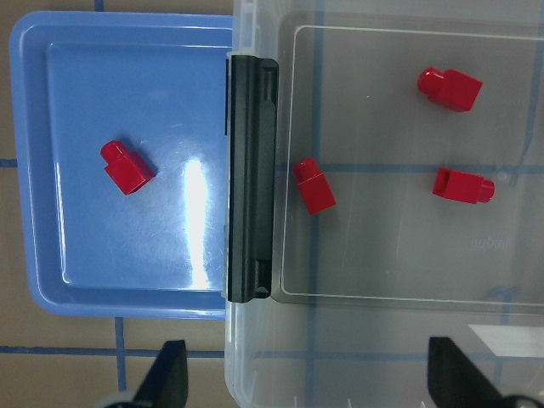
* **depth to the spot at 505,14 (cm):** 42.0
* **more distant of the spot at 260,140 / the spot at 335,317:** spot at 335,317
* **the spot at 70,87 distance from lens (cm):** 43.8
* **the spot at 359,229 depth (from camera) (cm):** 46.2
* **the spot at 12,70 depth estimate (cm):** 41.0
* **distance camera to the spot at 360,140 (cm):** 44.5
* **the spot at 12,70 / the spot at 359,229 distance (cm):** 41.4
